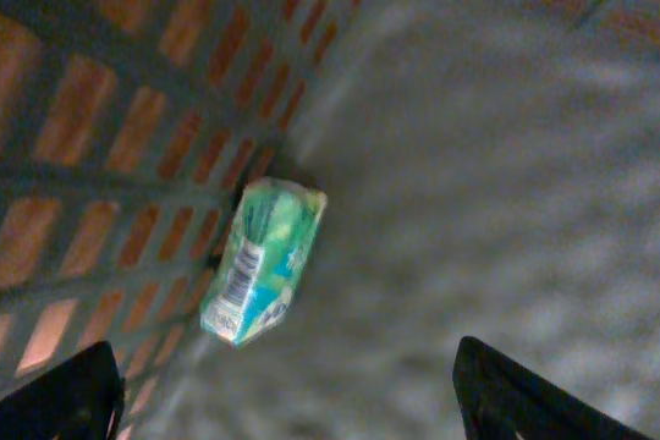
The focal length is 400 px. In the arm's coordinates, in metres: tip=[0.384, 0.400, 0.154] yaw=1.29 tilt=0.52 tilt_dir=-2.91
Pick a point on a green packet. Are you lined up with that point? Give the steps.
Green packet: pixel (247, 298)
Going straight down, the gripper lands at: (346, 280)
Offset right in the image: about -0.036 m
Offset up in the image: about -0.001 m
Image right, in the arm's axes = (cos(yaw), sin(yaw)) = (cos(1.29), sin(1.29)) = (0.277, 0.961)
Image up, in the arm's axes = (-sin(yaw), cos(yaw)) = (-0.961, 0.277)
Move = offset right * image right + offset up * image up = -0.036 * (0.277, 0.961) + (-0.001) * (-0.961, 0.277) = (-0.009, -0.035) m
New position = tip + move = (0.384, 0.400) + (-0.009, -0.035) = (0.375, 0.365) m
Distance to move = sqrt((-0.009)^2 + (-0.035)^2) = 0.036 m
Lined up (within 0.02 m)? 0.036 >= 0.02, so no
